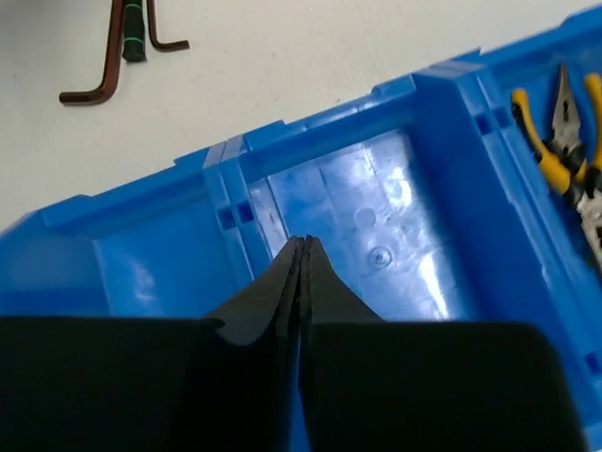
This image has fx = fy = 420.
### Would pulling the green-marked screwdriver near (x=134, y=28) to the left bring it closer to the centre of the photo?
No.

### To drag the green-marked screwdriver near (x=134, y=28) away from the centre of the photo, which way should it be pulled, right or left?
Left.

